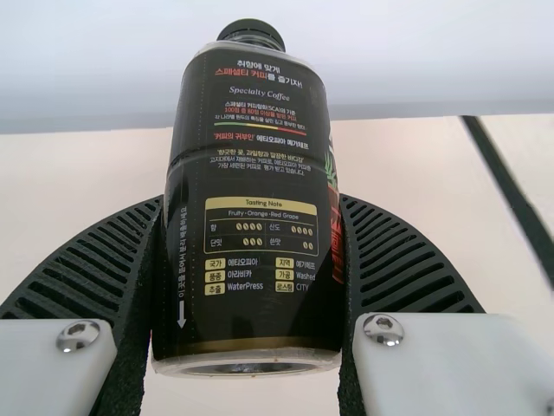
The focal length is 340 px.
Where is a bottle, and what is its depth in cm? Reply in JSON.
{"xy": [248, 282], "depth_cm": 8.4}
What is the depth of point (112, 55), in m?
0.343
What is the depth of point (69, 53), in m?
0.340
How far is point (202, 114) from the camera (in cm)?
10.1
